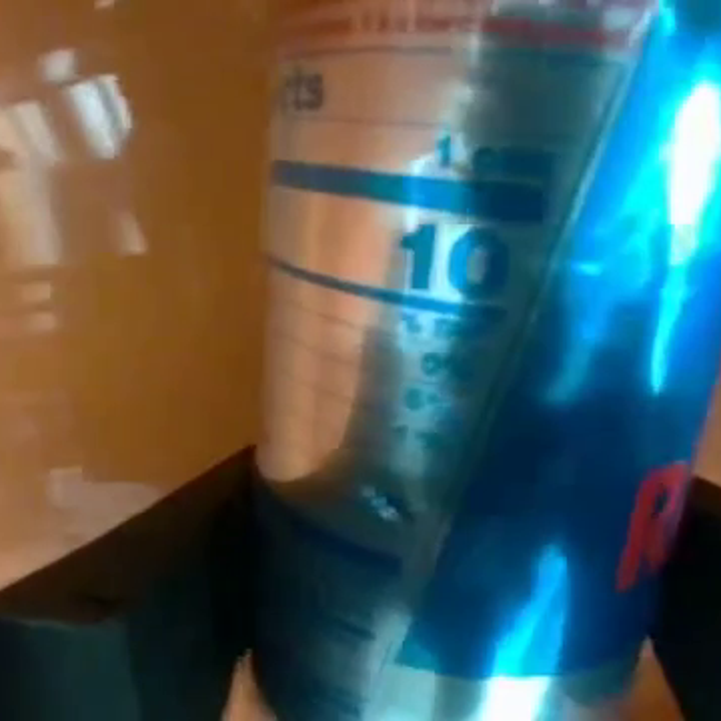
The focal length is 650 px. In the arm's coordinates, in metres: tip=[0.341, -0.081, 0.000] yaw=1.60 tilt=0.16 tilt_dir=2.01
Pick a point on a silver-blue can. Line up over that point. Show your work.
Silver-blue can: at (509, 343)
Where the gripper would land: (446, 472)
Gap right in the image ≈ -0.004 m
Gap up in the image ≈ 0.033 m
Image right, in the arm's axes = (cos(yaw), sin(yaw)) = (cos(1.60), sin(1.60)) = (-0.029, 1.000)
Image up, in the arm's axes = (-sin(yaw), cos(yaw)) = (-1.000, -0.029)
Move = gap right * image right + gap up * image up = -0.004 * (-0.029, 1.000) + 0.033 * (-1.000, -0.029) = (-0.033, -0.005) m
Target = tip + move = (0.341, -0.081) + (-0.033, -0.005) = (0.308, -0.086) m
Distance to move = sqrt((-0.033)^2 + (-0.005)^2) = 0.033 m
Already lined up (within 0.02 m)? 0.033 >= 0.02, so no
